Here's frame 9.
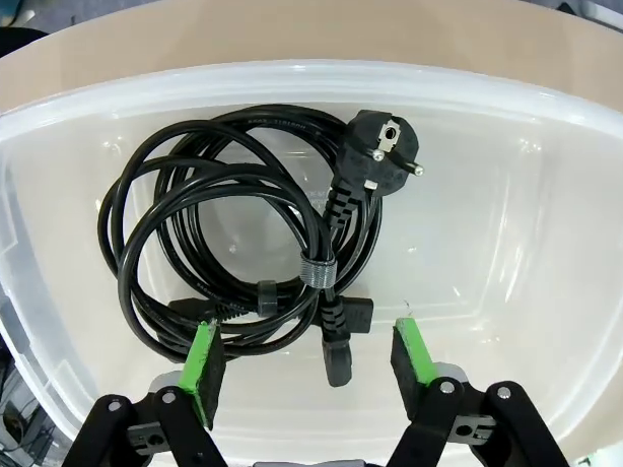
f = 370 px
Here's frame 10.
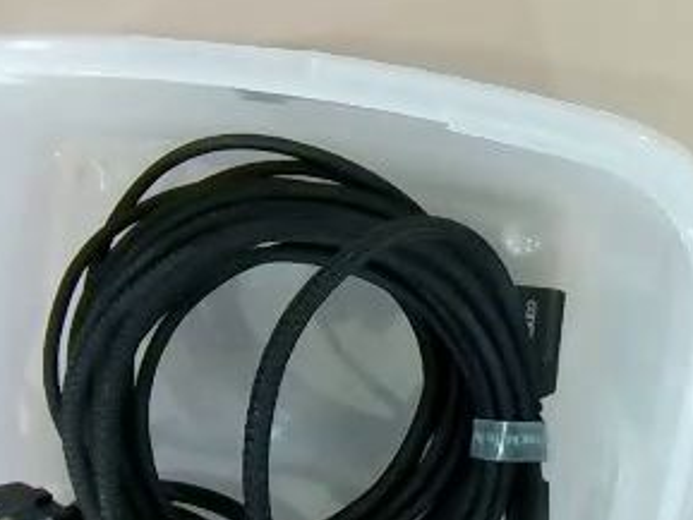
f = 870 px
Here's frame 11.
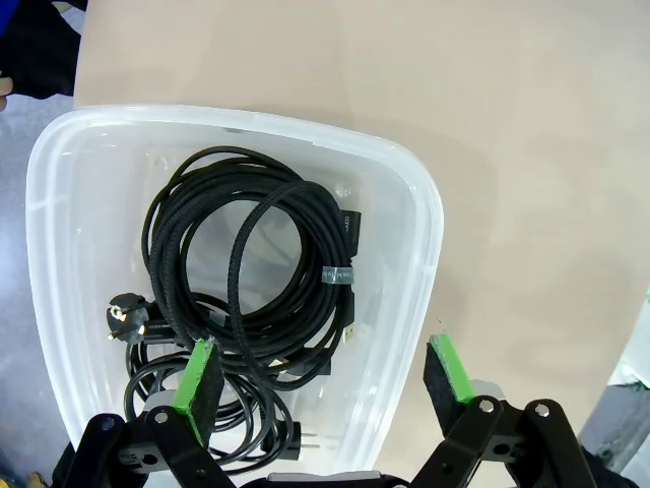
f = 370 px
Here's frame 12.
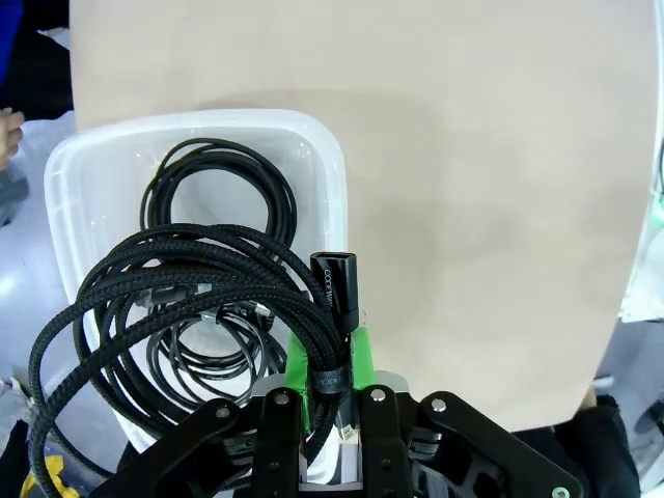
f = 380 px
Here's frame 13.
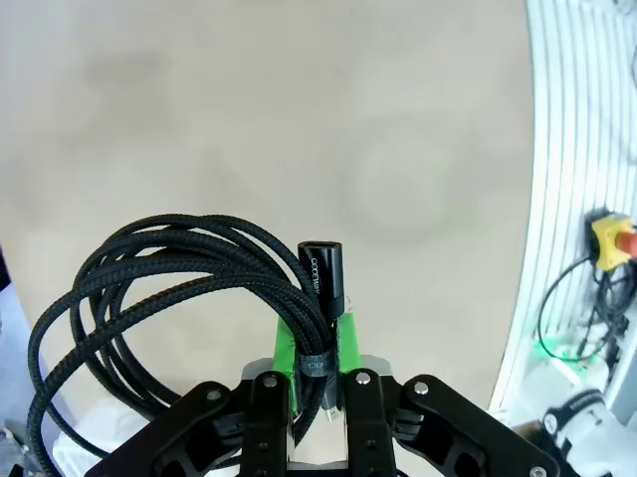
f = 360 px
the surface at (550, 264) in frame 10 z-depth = 26.2 cm
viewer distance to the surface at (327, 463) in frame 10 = 27.8 cm
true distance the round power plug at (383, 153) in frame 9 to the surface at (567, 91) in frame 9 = 16.3 cm
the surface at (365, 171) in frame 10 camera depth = 23.9 cm
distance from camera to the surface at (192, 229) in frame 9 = 19.8 cm
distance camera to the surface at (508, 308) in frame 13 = 36.5 cm
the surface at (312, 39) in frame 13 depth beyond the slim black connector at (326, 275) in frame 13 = 13.0 cm
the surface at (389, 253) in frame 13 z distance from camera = 33.6 cm
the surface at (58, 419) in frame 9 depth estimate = 16.3 cm
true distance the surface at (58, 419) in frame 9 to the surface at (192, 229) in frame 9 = 14.7 cm
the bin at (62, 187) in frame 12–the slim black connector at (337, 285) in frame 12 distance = 21.5 cm
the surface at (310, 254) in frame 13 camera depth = 13.5 cm
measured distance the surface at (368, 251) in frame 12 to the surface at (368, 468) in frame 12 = 27.3 cm
